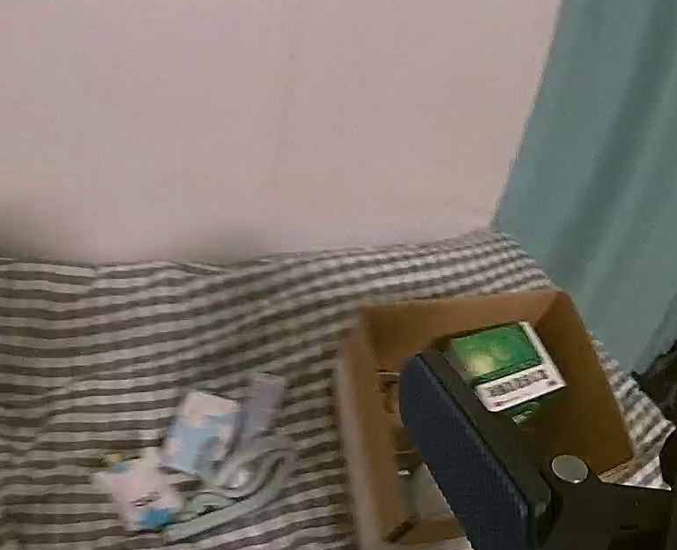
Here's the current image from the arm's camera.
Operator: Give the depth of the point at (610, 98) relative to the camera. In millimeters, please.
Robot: 735
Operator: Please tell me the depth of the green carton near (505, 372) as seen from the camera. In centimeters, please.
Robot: 50.2
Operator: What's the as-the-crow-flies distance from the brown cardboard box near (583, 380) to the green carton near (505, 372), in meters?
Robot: 0.093
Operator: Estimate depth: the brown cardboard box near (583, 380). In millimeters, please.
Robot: 511
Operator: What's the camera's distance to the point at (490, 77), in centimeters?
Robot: 56.0
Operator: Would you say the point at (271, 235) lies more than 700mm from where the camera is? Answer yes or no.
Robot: No.
